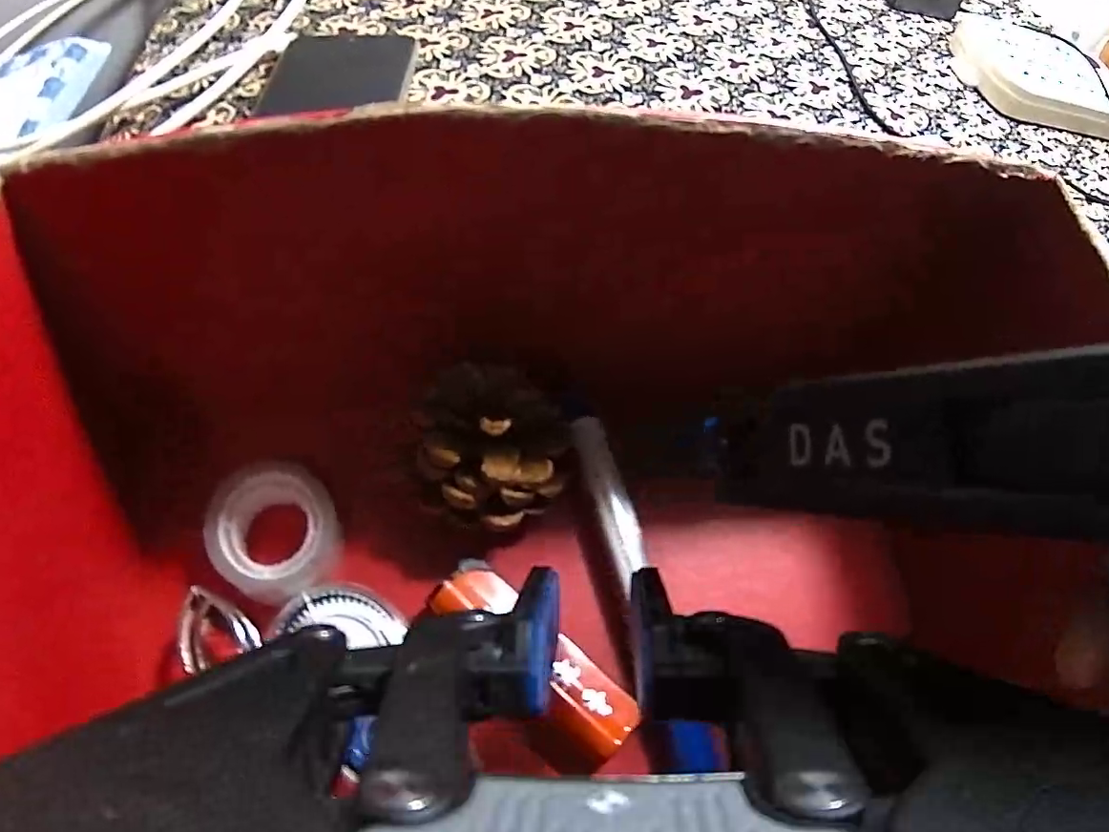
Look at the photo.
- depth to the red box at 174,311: 0.159 meters
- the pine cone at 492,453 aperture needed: 0.042 meters
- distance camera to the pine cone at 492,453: 0.189 meters
